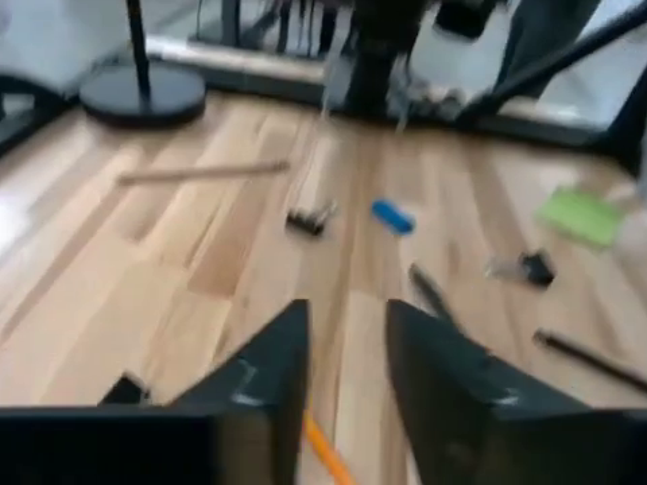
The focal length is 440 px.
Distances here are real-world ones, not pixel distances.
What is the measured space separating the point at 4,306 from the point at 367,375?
0.264m

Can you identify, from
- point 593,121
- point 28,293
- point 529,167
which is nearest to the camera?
point 28,293

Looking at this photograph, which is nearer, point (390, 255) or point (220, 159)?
point (390, 255)

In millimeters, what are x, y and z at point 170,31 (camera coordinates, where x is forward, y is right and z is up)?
(3504, -1240, 1707)

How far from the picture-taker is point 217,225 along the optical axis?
40.7cm

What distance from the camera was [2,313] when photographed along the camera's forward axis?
302mm

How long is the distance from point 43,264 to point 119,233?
64 mm

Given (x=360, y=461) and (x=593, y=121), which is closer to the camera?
(x=360, y=461)

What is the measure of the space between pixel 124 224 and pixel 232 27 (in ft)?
4.697

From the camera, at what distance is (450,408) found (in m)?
0.069

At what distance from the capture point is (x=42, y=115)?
1.636 feet

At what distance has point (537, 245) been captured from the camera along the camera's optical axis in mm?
448

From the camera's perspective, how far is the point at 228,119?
0.579m

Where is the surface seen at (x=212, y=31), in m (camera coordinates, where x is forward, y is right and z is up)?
(1.914, -0.491, 0.930)

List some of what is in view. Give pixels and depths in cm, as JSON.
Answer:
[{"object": "orange pencil", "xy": [326, 451], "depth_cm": 25.7}]

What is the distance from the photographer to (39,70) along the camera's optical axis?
2.719 meters

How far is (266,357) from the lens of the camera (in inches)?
2.85

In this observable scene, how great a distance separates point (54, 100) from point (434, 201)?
1.519 ft
